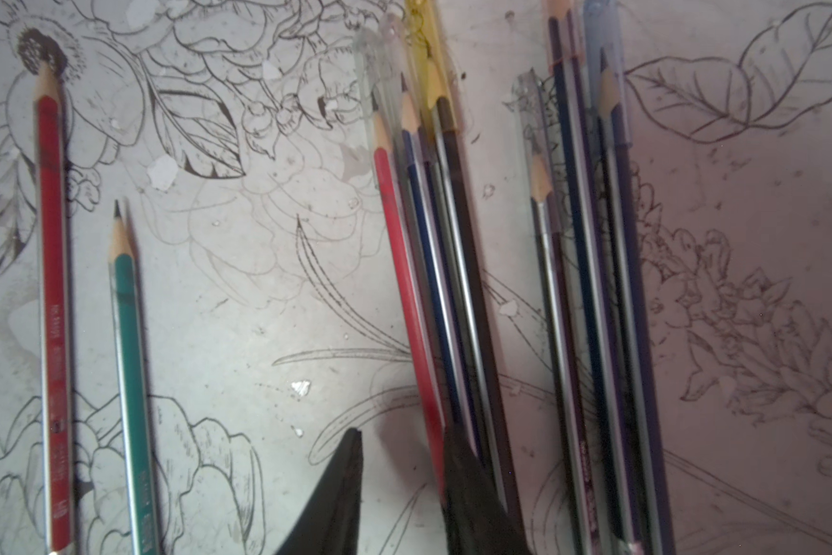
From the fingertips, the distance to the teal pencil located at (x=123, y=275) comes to 10.9 centimeters.
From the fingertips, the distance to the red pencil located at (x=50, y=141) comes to 15.8 centimeters.
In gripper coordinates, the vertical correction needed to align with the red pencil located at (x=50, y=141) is 7.2 centimeters up.
